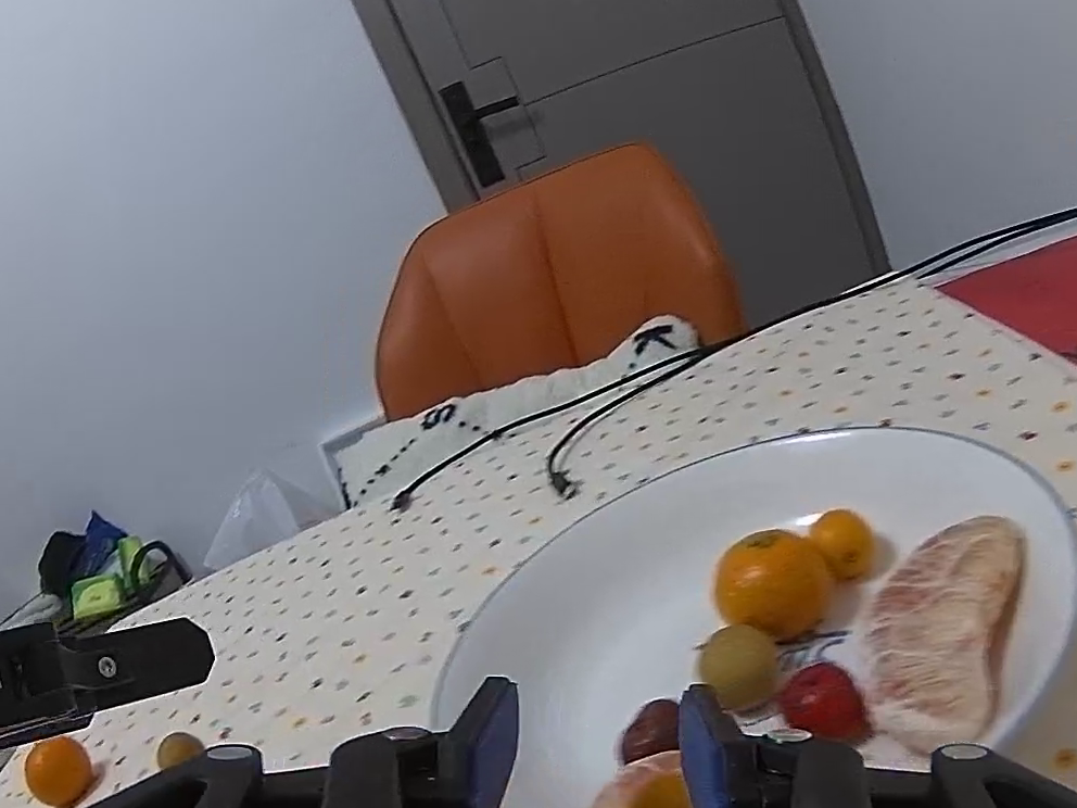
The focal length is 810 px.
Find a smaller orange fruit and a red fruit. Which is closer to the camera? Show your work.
Smaller orange fruit: at (841, 540), depth ≈ 27.0 cm
Red fruit: at (823, 701), depth ≈ 21.0 cm
Comparison: 21.0 < 27.0
Closer: red fruit
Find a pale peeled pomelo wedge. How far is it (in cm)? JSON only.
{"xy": [942, 641], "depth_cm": 20.6}
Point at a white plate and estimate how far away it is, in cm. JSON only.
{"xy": [953, 462], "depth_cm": 26.3}
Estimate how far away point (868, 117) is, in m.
1.478
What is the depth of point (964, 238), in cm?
132.1
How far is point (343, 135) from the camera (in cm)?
154.4
